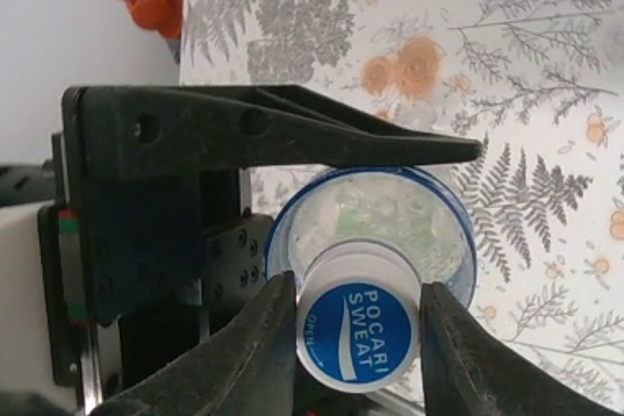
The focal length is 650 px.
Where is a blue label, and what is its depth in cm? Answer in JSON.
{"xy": [356, 326], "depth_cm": 12.7}
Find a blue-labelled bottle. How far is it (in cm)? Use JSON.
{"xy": [349, 267], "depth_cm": 13.1}
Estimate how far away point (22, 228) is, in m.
0.16
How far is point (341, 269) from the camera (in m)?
0.13
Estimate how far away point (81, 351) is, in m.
0.17
